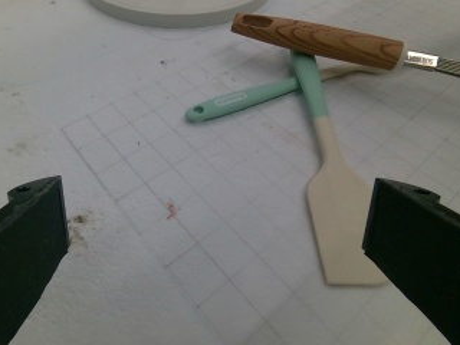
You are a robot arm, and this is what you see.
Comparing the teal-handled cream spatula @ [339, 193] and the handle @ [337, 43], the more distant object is the handle.
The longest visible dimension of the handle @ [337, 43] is 117 millimeters.
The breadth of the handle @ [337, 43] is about 19 millimeters.
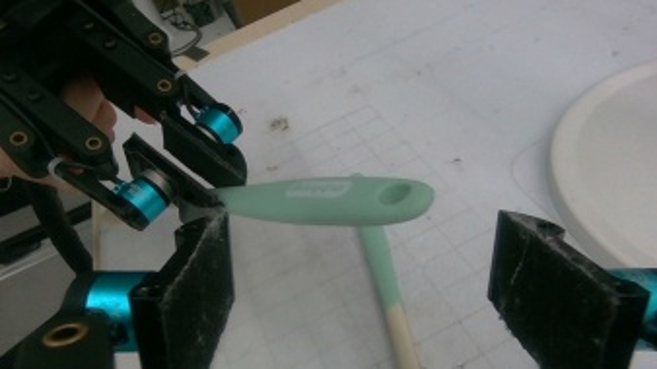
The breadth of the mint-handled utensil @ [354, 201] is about 13 millimeters.
